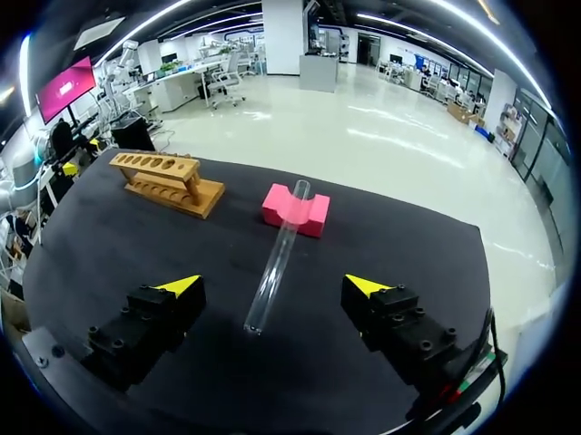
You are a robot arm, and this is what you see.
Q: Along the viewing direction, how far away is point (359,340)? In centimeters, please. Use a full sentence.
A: From where the picture was taken, point (359,340) is about 16.0 cm away.
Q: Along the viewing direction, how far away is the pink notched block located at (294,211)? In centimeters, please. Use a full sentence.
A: From where the picture was taken, the pink notched block located at (294,211) is about 24.7 cm away.
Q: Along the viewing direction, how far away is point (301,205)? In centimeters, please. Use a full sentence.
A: From where the picture was taken, point (301,205) is about 25.1 cm away.
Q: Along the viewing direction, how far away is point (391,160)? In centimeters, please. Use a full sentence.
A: From where the picture was taken, point (391,160) is about 169.1 cm away.
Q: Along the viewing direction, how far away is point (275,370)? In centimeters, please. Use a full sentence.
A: From where the picture was taken, point (275,370) is about 14.5 cm away.
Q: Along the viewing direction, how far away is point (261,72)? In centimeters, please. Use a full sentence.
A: From where the picture was taken, point (261,72) is about 404.6 cm away.
